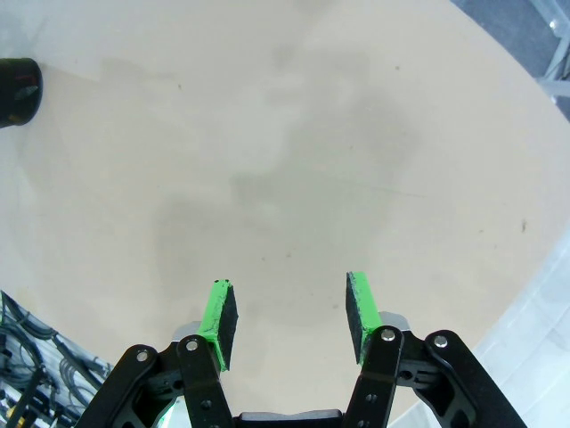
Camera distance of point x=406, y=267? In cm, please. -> Depth: 33.0 cm.
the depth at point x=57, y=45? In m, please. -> 0.243 m from the camera.
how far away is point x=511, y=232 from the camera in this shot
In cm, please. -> Close to 31.6 cm.
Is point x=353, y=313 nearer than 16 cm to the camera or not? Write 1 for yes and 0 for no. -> 1
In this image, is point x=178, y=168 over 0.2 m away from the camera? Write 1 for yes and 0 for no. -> 1
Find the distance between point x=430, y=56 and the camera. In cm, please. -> 25.3 cm.
